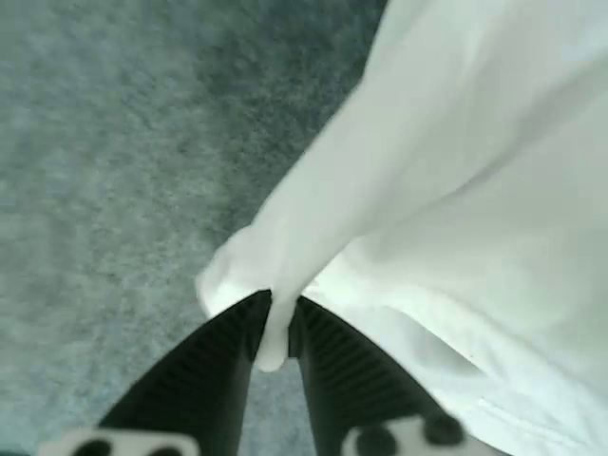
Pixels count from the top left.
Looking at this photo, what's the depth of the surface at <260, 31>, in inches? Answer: 6.3 in.
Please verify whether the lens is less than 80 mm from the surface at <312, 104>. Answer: No.
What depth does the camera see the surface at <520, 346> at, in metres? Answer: 0.149 m.
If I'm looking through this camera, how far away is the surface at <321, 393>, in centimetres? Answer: 9.4 cm.
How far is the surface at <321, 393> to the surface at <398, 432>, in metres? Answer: 0.024 m.
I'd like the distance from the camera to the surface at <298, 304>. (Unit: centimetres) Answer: 12.9 cm.
